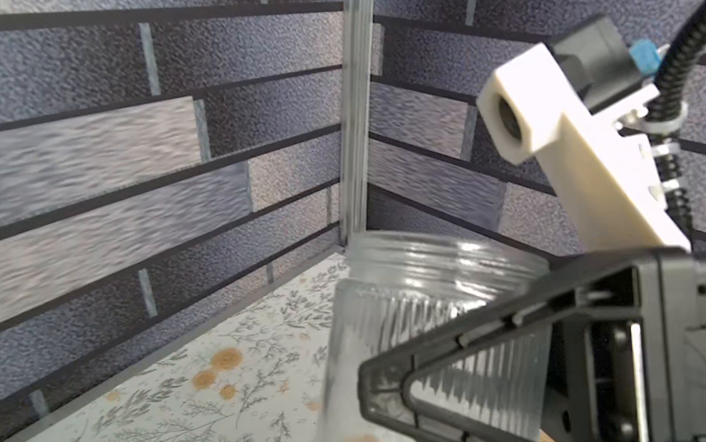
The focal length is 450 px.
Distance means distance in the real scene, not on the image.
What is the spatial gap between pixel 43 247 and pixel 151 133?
0.553 feet

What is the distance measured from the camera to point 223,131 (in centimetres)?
62.7

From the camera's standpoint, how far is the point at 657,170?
154 mm

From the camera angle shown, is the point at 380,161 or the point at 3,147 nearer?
the point at 3,147

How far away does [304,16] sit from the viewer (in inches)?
26.64

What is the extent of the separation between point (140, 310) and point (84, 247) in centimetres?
11.7

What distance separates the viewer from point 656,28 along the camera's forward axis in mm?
501

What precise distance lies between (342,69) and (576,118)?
2.150ft

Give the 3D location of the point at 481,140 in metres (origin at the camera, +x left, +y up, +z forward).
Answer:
(-0.190, 0.109, 0.674)

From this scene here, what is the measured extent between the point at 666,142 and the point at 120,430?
21.76 inches

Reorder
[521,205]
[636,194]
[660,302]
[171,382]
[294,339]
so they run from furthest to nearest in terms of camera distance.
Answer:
[521,205], [294,339], [171,382], [636,194], [660,302]

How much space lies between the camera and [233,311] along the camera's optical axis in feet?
2.232

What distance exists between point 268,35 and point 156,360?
0.443 metres

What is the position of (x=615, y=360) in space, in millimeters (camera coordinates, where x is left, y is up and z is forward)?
(-72, -36, 123)

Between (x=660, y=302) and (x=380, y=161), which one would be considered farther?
(x=380, y=161)

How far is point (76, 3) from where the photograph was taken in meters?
0.452

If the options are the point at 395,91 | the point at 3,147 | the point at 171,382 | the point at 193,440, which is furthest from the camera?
the point at 395,91

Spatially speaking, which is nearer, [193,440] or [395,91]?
[193,440]

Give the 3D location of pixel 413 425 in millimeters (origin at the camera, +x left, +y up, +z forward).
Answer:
(-18, -56, 128)

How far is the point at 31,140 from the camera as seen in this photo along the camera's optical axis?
1.479ft

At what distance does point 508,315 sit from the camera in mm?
125

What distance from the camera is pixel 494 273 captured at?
5.37 inches

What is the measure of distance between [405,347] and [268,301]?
0.595m
